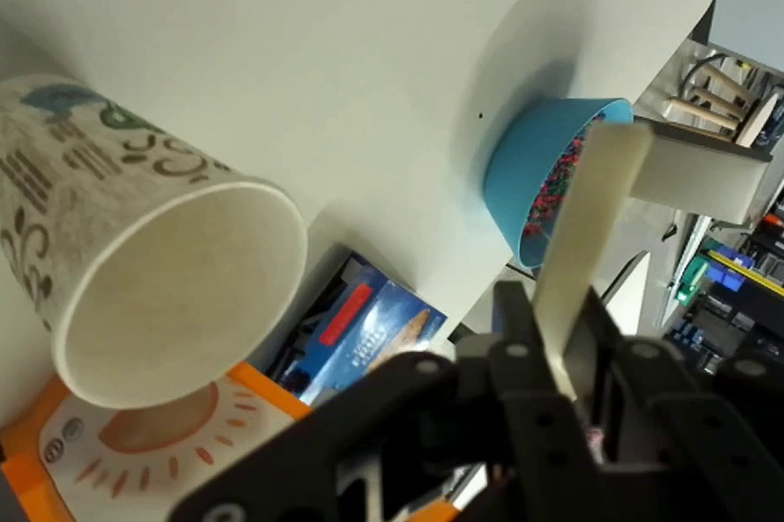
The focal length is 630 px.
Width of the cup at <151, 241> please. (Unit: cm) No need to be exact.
The cup at <151, 241> has a width of 7 cm.
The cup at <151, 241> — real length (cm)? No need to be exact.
The span of the cup at <151, 241> along its longest direction is 12 cm.
